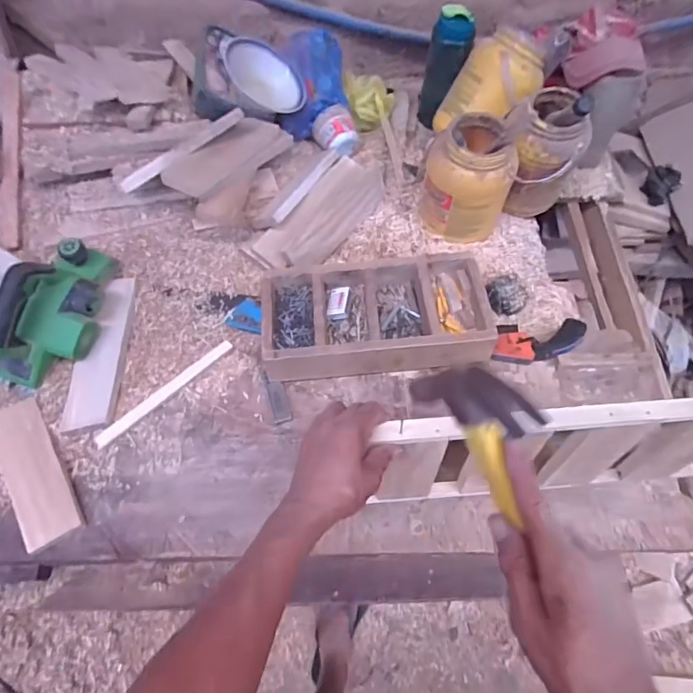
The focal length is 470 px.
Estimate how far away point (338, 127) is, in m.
0.98
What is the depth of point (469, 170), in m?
0.83
